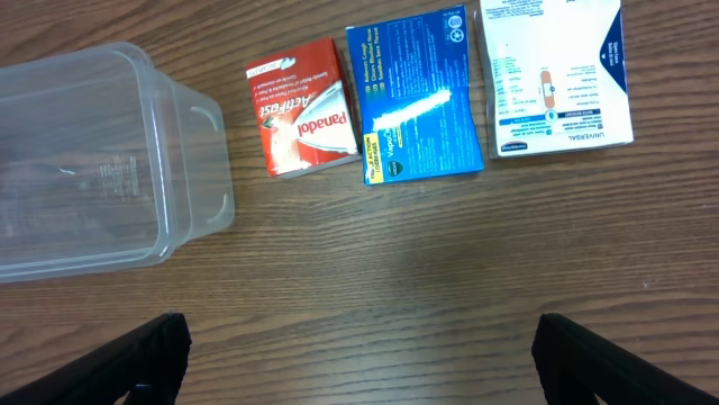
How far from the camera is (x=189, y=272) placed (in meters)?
0.322

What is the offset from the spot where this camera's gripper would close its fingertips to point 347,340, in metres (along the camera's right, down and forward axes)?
(-0.007, 0.079, 0.203)

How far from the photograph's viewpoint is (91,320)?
13.57 inches

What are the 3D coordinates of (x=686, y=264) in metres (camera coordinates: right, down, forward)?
(0.228, 0.044, 0.249)

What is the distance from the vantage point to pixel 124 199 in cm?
33.1

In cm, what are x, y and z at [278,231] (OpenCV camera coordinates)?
(-6.5, 2.5, 30.4)

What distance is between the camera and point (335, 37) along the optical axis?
28.8 cm

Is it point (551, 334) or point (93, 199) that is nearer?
point (551, 334)

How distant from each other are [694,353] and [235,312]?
1.134ft

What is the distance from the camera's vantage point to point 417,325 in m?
0.286

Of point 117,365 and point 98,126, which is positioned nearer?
point 117,365

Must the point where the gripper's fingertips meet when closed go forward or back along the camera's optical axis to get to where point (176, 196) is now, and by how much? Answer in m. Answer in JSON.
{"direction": "forward", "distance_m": 0.127}

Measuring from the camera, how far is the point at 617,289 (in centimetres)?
25.8

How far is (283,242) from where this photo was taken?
30.4 cm

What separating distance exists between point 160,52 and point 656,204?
409mm

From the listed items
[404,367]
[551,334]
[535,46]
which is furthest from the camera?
[404,367]

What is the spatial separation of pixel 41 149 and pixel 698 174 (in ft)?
1.785

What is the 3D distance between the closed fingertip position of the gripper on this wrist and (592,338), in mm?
53

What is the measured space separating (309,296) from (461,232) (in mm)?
133

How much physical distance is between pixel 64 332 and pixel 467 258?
1.265 feet

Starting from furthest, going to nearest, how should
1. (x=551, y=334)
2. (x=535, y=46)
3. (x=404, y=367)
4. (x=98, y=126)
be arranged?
1. (x=98, y=126)
2. (x=404, y=367)
3. (x=535, y=46)
4. (x=551, y=334)

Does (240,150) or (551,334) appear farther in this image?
(240,150)

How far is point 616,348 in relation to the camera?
7.1cm

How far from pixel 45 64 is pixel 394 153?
224 millimetres

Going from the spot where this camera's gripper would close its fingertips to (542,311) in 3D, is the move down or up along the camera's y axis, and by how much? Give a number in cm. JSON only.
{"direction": "down", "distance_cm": 4.7}

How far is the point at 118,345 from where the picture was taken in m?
0.072

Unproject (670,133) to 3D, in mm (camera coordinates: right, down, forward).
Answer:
(214, -46, 247)
